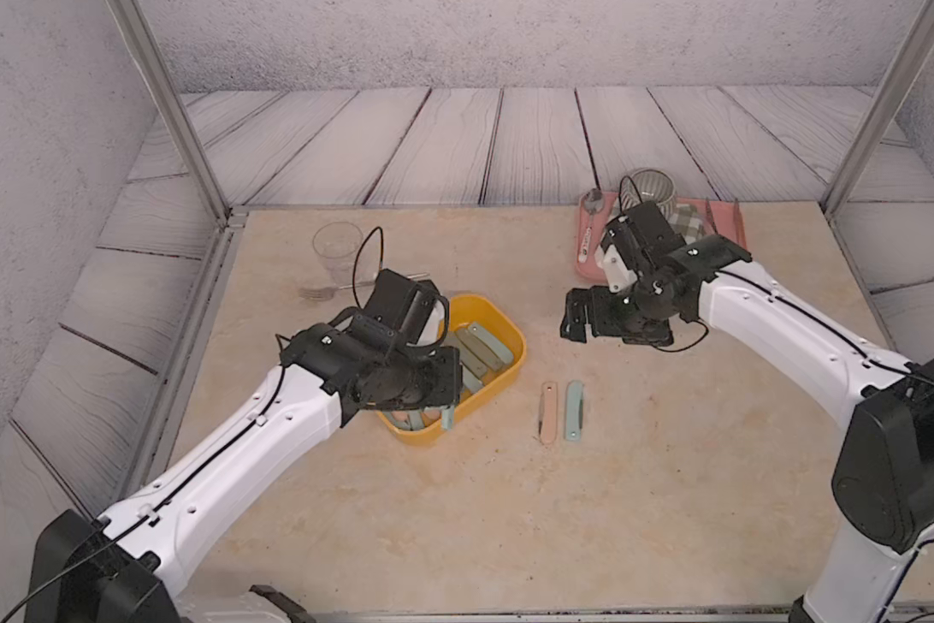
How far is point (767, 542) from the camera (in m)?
0.844
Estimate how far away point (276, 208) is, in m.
1.261
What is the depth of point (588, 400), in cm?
97.6
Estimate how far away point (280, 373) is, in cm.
52.3
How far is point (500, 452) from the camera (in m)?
0.921
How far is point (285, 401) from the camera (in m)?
0.517
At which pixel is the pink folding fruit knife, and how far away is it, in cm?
(547, 418), 95.1 cm
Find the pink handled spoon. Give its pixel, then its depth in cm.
(593, 198), 123.1 cm
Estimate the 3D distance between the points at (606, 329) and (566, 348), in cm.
25.8
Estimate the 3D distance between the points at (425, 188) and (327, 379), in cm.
74.0
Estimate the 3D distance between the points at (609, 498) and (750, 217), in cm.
62.1
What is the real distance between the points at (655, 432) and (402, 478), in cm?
37.0
